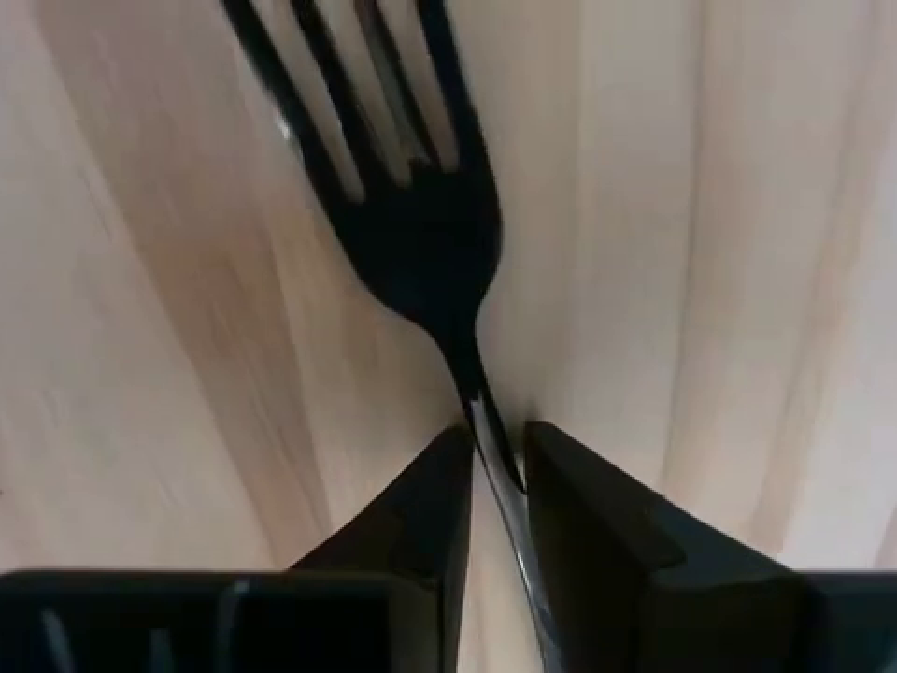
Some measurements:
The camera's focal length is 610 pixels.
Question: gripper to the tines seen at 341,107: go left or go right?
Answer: Left.

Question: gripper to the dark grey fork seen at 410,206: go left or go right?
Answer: Left.

